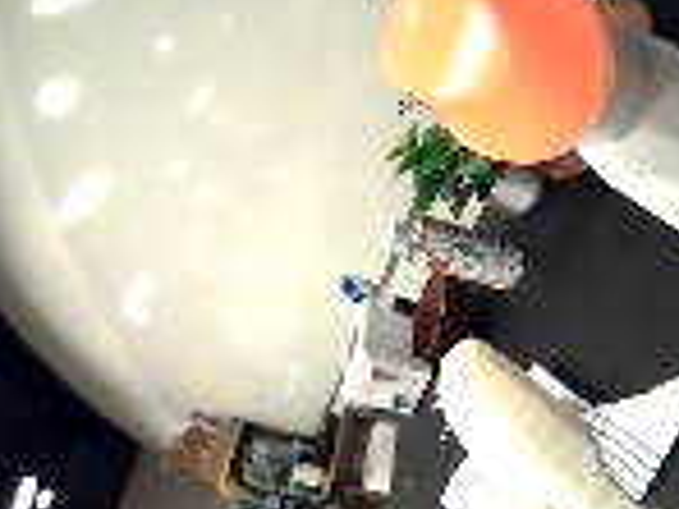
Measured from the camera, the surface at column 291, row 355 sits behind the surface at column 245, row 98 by 0.726 m.
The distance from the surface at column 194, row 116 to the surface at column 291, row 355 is 1.048 m.
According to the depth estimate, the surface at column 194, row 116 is 0.815 m from the camera.
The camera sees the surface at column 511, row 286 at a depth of 0.507 m.
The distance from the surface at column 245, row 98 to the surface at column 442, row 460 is 0.867 m.
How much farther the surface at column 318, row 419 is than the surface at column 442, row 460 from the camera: 1.394 m.
